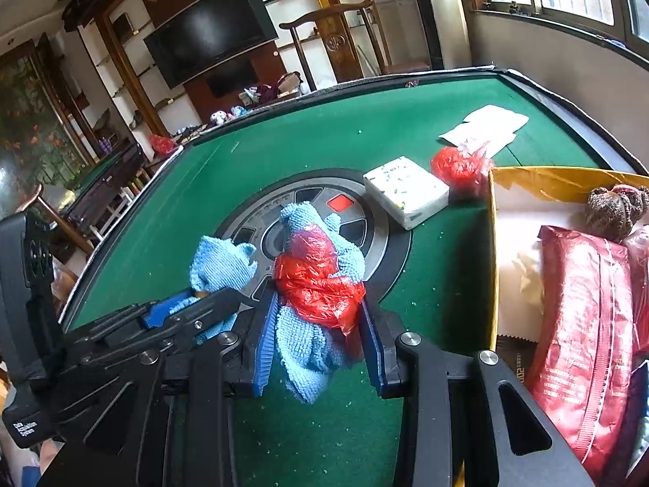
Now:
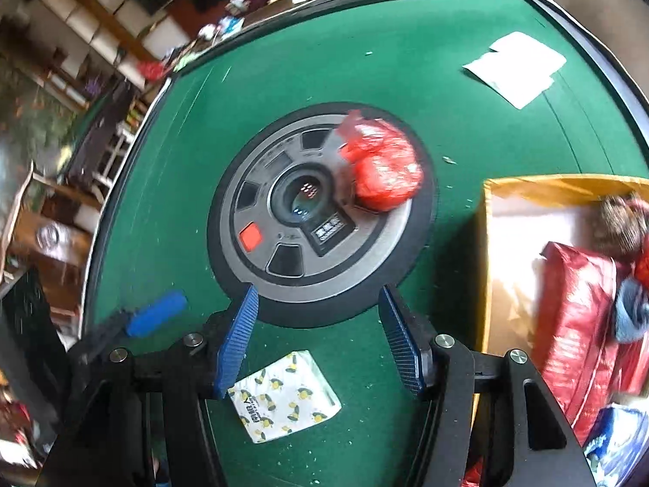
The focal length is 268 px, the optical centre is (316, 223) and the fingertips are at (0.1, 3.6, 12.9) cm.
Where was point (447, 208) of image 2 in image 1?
[423, 237]
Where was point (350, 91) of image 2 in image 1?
[341, 160]
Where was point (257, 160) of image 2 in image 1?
[255, 212]
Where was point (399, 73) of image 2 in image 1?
[384, 145]
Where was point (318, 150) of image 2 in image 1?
[310, 203]
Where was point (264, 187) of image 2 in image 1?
[259, 231]
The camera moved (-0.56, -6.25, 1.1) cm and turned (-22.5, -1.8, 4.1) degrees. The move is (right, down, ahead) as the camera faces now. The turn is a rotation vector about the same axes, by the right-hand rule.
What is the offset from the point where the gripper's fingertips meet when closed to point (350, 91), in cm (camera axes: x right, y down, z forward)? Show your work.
In image 1: (341, 160)
Lens distortion: too large to triangulate
Depth ≈ 27.6 cm
Right of the camera ≈ 3.9 cm
Down from the camera ≈ -15.1 cm
Offset = (right, down, depth) - fingertips = (3.9, -15.1, 27.6) - (0.1, 3.6, 12.9) = (3.8, -18.7, 14.7) cm
If I closed now, would that point be between the fingertips? no
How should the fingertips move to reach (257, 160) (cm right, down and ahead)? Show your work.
In image 1: (255, 212)
Lens distortion: small
With the camera's turn undone = (255, 212) rotated by (22.5, 1.8, -4.1) degrees = (254, 104)
Shift in y = 104 - 160 = -56 px
Pixels from centre = 104 - 223 = -119 px
Depth = (focal length × move down - pixels from centre × move ahead) / shift = (268 × (-6.25) - (-119) × 1.1) / (-56) = (-1675 - (-130.9)) / (-56) = -1544.1 / (-56) = 27.6 cm
Right of the camera ≈ -6.3 cm
Down from the camera ≈ -6.7 cm
Offset = (right, down, depth) - fingertips = (-6.3, -6.7, 27.6) - (0.1, 3.6, 12.9) = (-6.4, -10.3, 14.7) cm
If I closed now, would that point be between the fingertips? no
